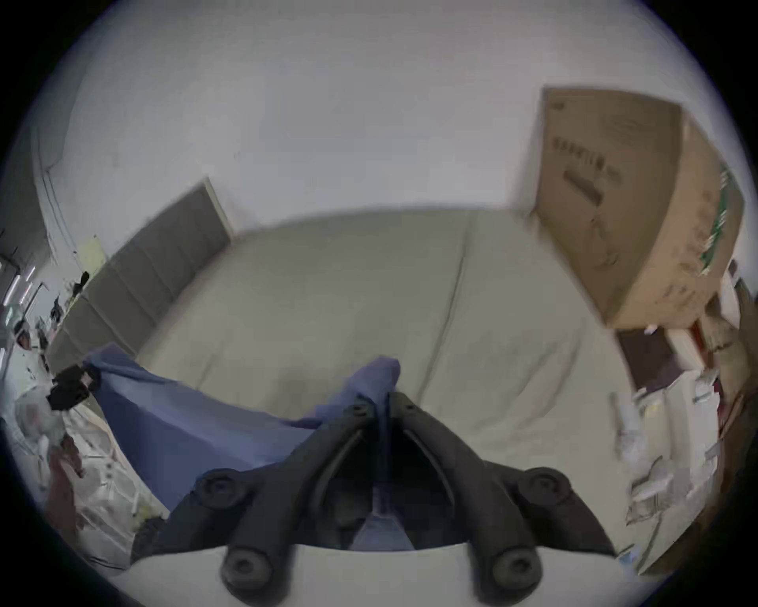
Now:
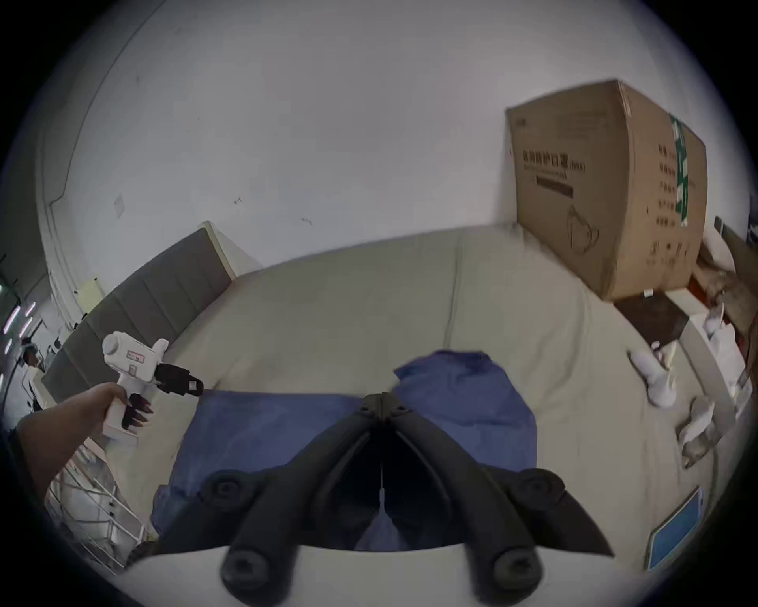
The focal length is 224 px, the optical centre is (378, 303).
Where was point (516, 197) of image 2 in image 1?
[538, 185]
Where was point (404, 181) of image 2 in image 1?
[419, 149]
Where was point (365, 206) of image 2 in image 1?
[374, 171]
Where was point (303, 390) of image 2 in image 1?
[291, 377]
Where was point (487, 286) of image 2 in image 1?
[491, 286]
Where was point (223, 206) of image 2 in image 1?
[222, 163]
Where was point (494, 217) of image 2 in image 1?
[510, 201]
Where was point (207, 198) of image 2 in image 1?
[206, 155]
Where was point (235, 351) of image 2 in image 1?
[228, 323]
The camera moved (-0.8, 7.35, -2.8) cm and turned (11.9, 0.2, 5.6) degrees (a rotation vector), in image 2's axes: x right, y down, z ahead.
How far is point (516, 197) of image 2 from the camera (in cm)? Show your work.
Match in image 1: (538, 185)
Lens distortion: too large to triangulate
Depth by eye ≈ 76.5 cm
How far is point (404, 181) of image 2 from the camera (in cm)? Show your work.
Match in image 1: (419, 149)
Lens distortion: too large to triangulate
Depth by eye ≈ 80.9 cm
